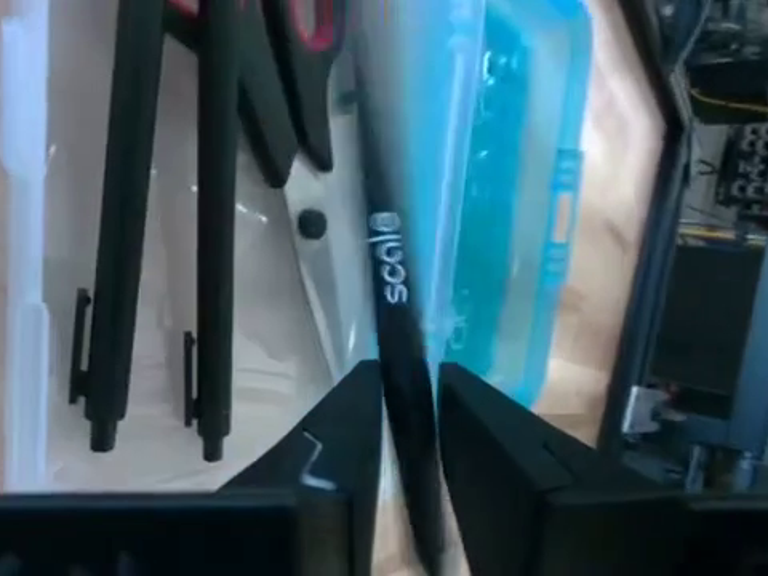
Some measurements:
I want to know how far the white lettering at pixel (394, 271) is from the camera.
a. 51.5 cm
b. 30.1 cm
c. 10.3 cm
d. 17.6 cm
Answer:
c. 10.3 cm
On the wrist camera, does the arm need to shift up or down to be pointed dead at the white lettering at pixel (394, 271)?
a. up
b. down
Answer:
a. up
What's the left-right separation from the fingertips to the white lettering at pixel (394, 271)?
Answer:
Left by 0.4 cm
